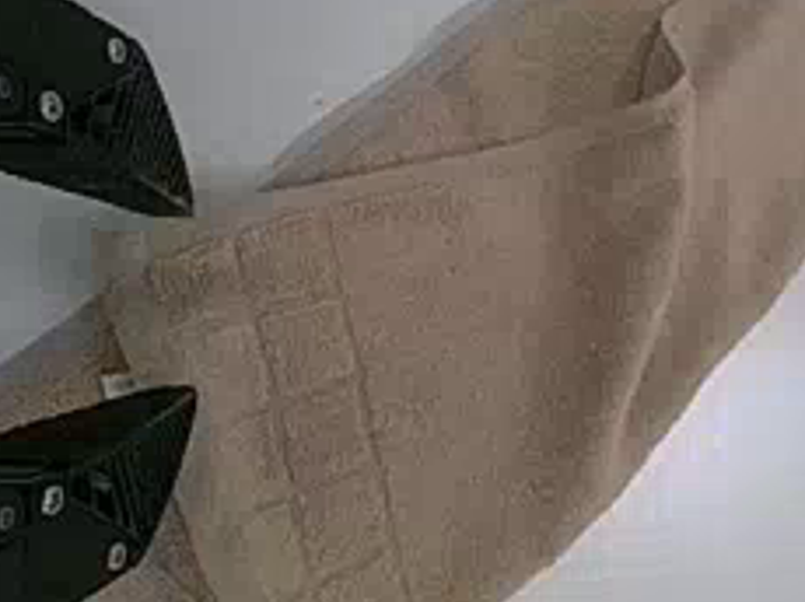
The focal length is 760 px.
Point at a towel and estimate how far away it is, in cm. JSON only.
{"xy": [446, 323], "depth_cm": 27.5}
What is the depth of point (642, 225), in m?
0.291
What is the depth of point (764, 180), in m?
0.356
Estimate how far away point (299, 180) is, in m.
0.253
